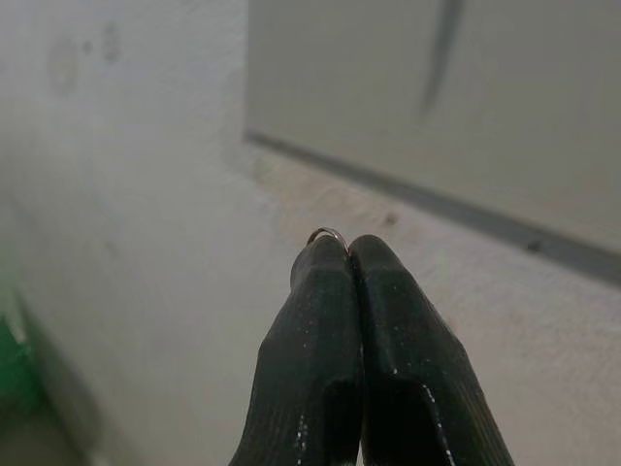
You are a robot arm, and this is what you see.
(1) How far off is the point at (357, 300) from the point at (94, 442) (centimeters)? Digits only.
Solution: 88.9
(2) Please report the distance between the lens and the point at (357, 300). Use centimeters. Digits only.
Solution: 7.2
(3) closer to camera: the point at (375, 208) or the point at (36, 347)?
Solution: point at (375, 208)
(4) Tell me the distance between the camera and the point at (480, 234). Use centimeters. Digits only.
Solution: 12.7
